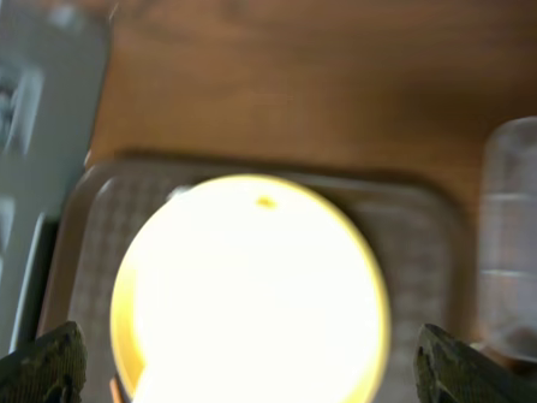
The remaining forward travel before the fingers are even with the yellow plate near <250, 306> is 14.6 cm.
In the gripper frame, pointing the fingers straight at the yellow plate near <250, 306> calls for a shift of 0.3 cm to the right and 9.7 cm down.
